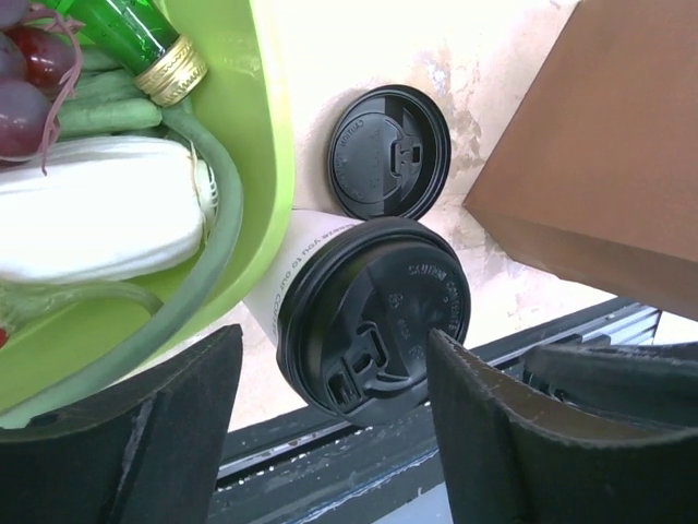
which farther the spot at column 409, row 401 vs the spot at column 313, row 169:
the spot at column 313, row 169
the spot at column 75, row 181 camera depth:
6 in
the spot at column 409, row 62 camera distance:
11 in
front-most of the spot at column 562, row 210, the spot at column 518, row 50:
the spot at column 562, row 210
direct distance the spot at column 75, row 181–the spot at column 361, row 390:
5 in
